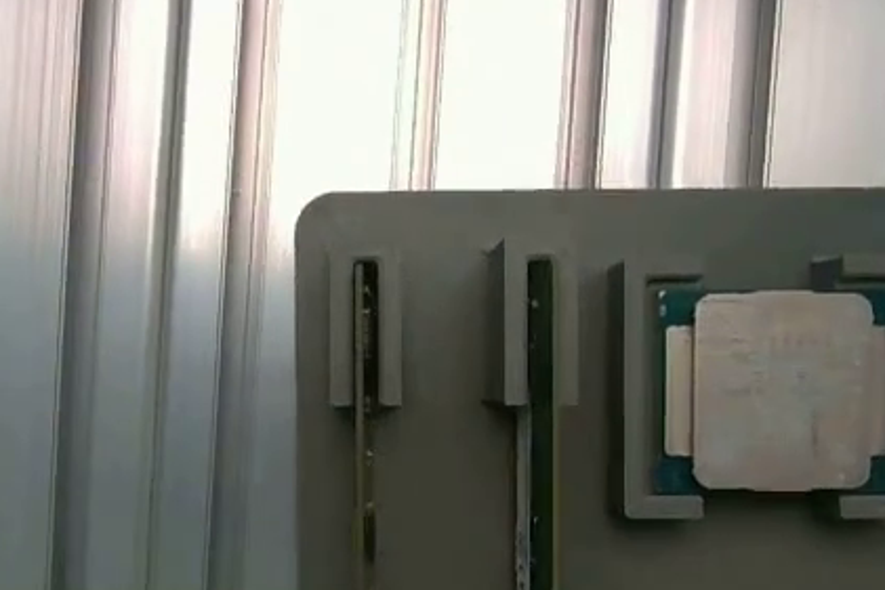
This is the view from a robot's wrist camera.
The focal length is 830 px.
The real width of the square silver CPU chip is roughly 38 millimetres.
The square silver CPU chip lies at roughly 177 millimetres from the camera.
